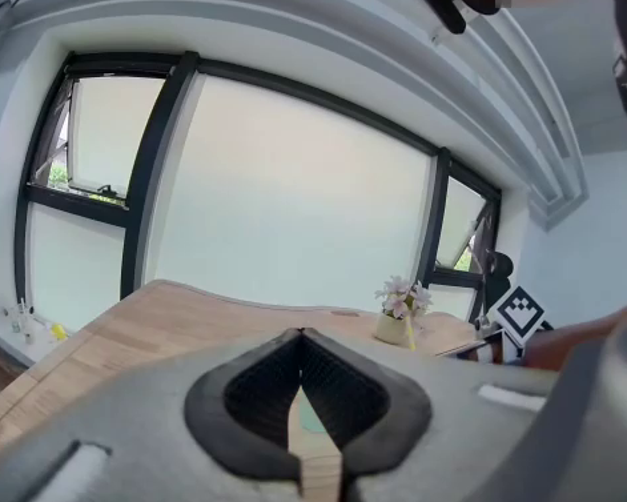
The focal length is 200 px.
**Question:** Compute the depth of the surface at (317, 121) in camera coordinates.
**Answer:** Approx. 98.6 cm

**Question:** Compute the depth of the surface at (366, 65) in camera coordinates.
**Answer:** Approx. 67.1 cm

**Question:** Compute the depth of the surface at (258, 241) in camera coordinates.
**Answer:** Approx. 99.9 cm

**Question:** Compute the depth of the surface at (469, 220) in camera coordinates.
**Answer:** Approx. 148.5 cm

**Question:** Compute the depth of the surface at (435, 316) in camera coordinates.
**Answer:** Approx. 94.7 cm

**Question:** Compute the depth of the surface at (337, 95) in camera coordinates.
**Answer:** Approx. 93.0 cm

